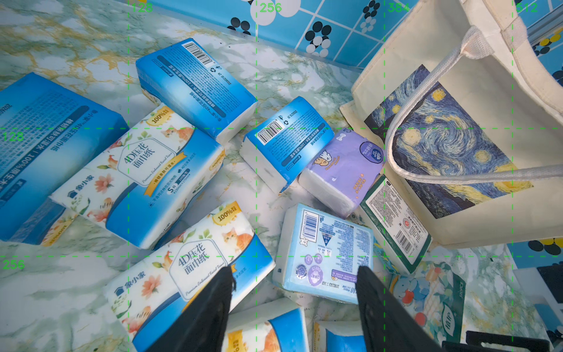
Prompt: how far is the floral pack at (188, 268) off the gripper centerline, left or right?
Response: 3.9 in to the left

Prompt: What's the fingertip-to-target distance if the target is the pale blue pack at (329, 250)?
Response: 7.7 in

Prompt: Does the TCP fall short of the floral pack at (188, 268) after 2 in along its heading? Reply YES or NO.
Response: YES

